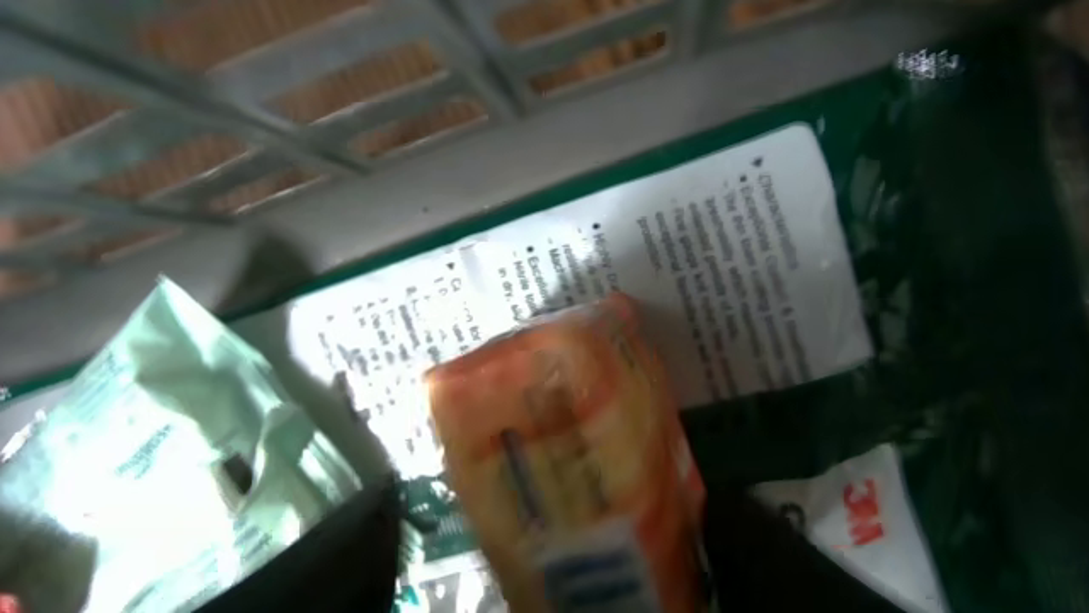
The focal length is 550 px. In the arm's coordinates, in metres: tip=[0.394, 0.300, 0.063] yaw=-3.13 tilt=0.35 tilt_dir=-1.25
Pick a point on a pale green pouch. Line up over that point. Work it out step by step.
Pale green pouch: pixel (153, 445)
Going straight down, the gripper lands at: (543, 503)
Gap right in the image ≈ -0.084 m
Gap up in the image ≈ 0.001 m
Image right, in the arm's axes = (cos(yaw), sin(yaw)) = (cos(-3.13), sin(-3.13)) = (-1.000, -0.012)
Image up, in the arm's axes = (-sin(yaw), cos(yaw)) = (0.012, -1.000)
Move = gap right · image right + gap up · image up = -0.084 · (-1.000, -0.012) + 0.001 · (0.012, -1.000) = (0.084, 0.000) m
Target = tip + move = (0.394, 0.300) + (0.084, 0.000) = (0.478, 0.300) m
Length of the move = √(0.084² + 0.000²) = 0.084 m
Already lined up (within 0.02 m)? 0.084 ≥ 0.02, so no
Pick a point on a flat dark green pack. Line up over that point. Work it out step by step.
Flat dark green pack: pixel (715, 256)
Going straight down, the gripper lands at: (543, 503)
Gap right in the image ≈ 0.032 m
Gap up in the image ≈ 0.042 m
Image right, in the arm's axes = (cos(yaw), sin(yaw)) = (cos(-3.13), sin(-3.13)) = (-1.000, -0.012)
Image up, in the arm's axes = (-sin(yaw), cos(yaw)) = (0.012, -1.000)
Move = gap right · image right + gap up · image up = 0.032 · (-1.000, -0.012) + 0.042 · (0.012, -1.000) = (-0.031, -0.042) m
Target = tip + move = (0.394, 0.300) + (-0.031, -0.042) = (0.363, 0.258) m
Length of the move = √((-0.031)² + (-0.042)²) = 0.052 m
Already lined up (within 0.02 m)? 0.052 ≥ 0.02, so no
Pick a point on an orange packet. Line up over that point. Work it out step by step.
Orange packet: pixel (570, 445)
Going straight down, the gripper lands at: (543, 503)
Gap right in the image ≈ 0.006 m
Gap up in the image ≈ 0.019 m
Image right, in the arm's axes = (cos(yaw), sin(yaw)) = (cos(-3.13), sin(-3.13)) = (-1.000, -0.012)
Image up, in the arm's axes = (-sin(yaw), cos(yaw)) = (0.012, -1.000)
Move = gap right · image right + gap up · image up = 0.006 · (-1.000, -0.012) + 0.019 · (0.012, -1.000) = (-0.006, -0.019) m
Target = tip + move = (0.394, 0.300) + (-0.006, -0.019) = (0.388, 0.281) m
Length of the move = √((-0.006)² + (-0.019)²) = 0.01992 m
Already lined up (within 0.02 m)? 0.01992 < 0.02, so yes
